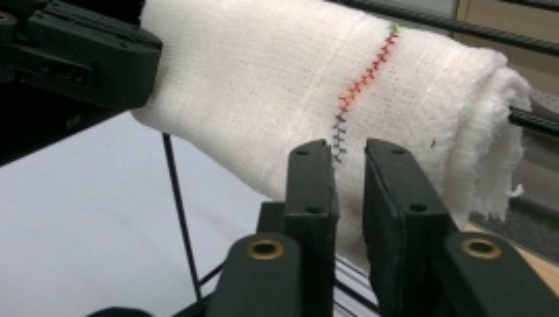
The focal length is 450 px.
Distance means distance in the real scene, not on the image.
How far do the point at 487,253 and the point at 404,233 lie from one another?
0.01 m

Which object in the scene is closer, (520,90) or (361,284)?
(520,90)

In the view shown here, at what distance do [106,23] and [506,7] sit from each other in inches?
52.40

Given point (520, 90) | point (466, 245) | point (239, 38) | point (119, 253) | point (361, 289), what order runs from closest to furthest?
1. point (466, 245)
2. point (520, 90)
3. point (239, 38)
4. point (361, 289)
5. point (119, 253)

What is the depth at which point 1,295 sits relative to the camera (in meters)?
0.40

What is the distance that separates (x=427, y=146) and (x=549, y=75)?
1345 mm

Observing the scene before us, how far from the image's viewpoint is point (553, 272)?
41.2cm

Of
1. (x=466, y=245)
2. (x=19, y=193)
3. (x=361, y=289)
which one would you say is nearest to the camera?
(x=466, y=245)

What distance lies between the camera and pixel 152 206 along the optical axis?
19.05 inches

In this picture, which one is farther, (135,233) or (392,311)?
(135,233)

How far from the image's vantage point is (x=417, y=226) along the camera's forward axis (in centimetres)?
7.2

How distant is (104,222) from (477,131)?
1.380 ft

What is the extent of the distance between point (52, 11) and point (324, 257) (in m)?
0.13

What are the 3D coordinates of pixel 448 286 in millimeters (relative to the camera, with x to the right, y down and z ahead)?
(25, 19, 66)

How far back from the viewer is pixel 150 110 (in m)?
0.17

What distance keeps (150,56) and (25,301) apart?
328 millimetres

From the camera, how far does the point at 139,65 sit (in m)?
0.16

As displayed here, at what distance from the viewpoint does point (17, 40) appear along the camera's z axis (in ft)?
0.48

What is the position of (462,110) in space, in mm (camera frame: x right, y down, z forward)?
(50, -13, 120)

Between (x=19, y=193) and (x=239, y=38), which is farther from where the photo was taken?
(x=19, y=193)

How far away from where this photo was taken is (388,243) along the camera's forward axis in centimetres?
7.8

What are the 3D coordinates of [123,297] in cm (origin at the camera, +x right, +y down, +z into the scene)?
(-13.2, 11.7, 39.2)

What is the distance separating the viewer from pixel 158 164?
0.54 m
